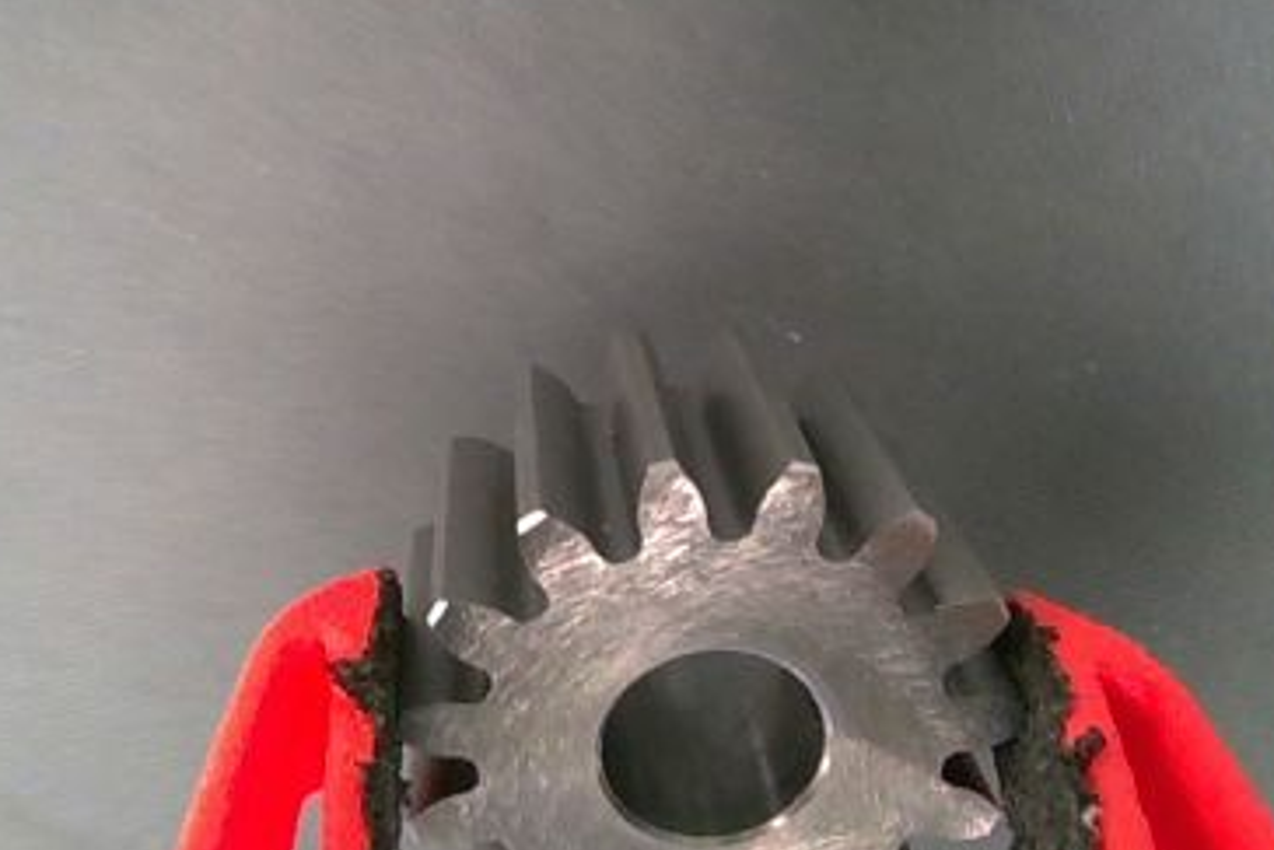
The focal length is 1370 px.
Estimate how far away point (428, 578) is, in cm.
9.6
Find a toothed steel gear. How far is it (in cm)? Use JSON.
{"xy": [740, 641], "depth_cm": 8.7}
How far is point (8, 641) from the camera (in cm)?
16.4
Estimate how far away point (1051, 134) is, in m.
0.142
